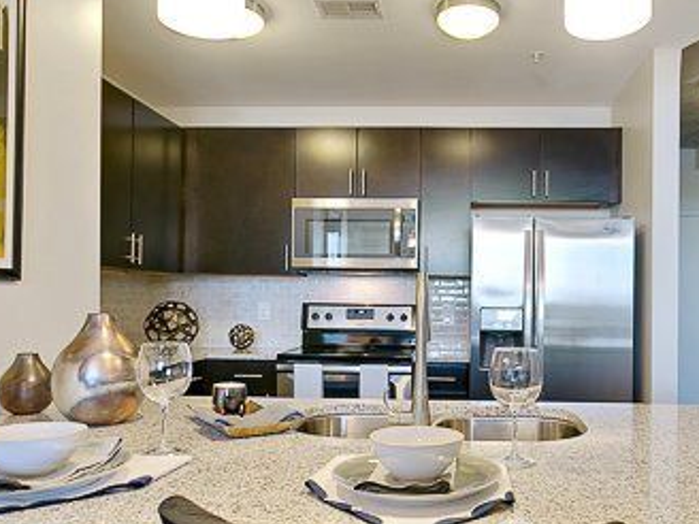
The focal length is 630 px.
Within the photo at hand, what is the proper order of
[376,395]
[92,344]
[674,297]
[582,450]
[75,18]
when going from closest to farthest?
[582,450], [92,344], [75,18], [674,297], [376,395]

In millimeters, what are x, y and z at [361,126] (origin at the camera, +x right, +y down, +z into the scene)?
(89, -814, 3926)

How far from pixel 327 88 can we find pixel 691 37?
1.96 meters

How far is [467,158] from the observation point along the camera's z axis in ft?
12.1

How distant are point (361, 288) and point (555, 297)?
1.42 metres

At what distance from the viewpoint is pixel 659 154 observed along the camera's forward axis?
285 cm

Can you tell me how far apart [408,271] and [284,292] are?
865 mm

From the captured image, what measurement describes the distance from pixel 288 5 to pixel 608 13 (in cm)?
173

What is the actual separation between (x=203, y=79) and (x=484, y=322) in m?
2.08

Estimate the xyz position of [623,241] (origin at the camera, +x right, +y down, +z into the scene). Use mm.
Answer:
(1336, -100, 2933)

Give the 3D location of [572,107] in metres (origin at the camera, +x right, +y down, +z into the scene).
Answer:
(1.37, -0.94, 3.78)

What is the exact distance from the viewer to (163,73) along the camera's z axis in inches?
145

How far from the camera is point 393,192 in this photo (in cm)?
376

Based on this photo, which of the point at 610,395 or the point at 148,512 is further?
the point at 610,395

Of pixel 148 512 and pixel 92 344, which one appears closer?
pixel 148 512

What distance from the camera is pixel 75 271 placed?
2170 mm

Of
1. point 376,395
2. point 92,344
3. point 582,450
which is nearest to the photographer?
point 582,450

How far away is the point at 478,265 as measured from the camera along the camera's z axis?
10.4 feet

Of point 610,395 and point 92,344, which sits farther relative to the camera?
point 610,395

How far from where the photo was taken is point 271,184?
392 centimetres

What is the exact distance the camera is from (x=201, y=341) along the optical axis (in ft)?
13.9

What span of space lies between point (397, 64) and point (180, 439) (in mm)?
2490

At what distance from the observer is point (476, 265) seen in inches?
125
